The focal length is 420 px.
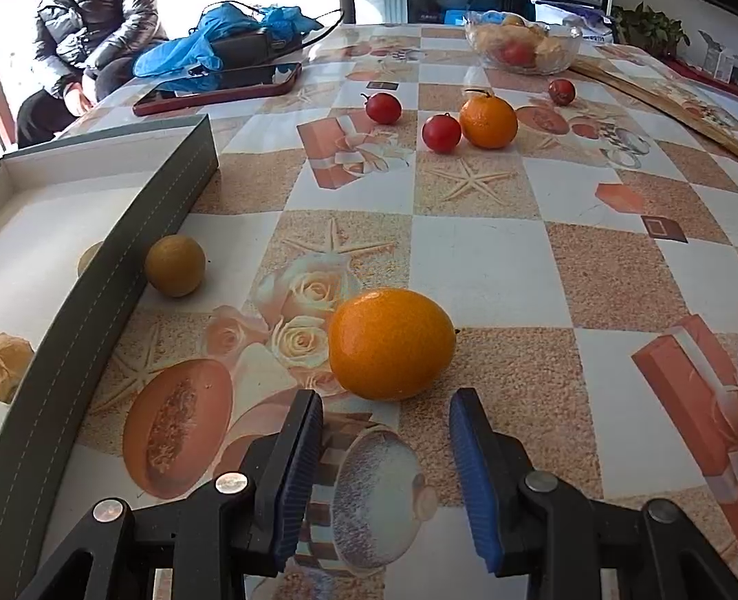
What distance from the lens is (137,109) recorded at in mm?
330

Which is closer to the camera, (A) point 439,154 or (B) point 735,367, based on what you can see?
(B) point 735,367

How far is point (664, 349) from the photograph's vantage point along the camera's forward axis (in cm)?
13.5

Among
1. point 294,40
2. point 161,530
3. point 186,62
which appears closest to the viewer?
point 161,530

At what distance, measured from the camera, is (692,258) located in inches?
6.63

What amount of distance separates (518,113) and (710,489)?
273 mm

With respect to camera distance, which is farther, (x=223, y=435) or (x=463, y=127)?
(x=463, y=127)

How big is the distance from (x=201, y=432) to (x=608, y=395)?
13.6cm

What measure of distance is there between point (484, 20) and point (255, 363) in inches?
16.96

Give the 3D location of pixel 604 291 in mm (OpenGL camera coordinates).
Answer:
(98, 3, -156)

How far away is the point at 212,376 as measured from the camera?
0.455ft

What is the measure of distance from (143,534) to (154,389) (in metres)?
0.082

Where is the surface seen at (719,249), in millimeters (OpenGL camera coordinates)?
(192, 28, -173)

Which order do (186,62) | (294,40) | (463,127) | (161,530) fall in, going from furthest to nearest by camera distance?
(294,40) > (186,62) > (463,127) > (161,530)

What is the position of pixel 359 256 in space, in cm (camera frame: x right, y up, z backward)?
(-0.4, 1.8, -17.6)

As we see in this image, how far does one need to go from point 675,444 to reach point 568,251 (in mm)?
97

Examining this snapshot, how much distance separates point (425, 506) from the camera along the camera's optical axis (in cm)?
10.6

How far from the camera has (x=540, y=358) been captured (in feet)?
0.450

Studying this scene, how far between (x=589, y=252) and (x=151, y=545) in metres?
0.192

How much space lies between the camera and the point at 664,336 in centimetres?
13.9

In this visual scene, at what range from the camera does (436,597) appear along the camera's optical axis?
0.088 m

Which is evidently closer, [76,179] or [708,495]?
[708,495]

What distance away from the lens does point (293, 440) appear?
0.092m
